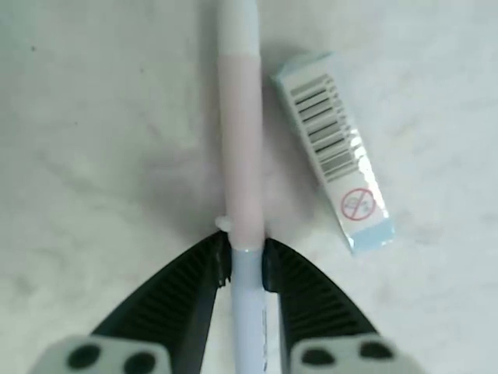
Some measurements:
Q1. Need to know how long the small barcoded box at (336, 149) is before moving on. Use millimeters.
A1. About 61 millimeters

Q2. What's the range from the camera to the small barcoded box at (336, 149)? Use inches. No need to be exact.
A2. About 4 inches

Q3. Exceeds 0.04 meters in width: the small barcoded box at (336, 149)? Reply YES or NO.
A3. NO

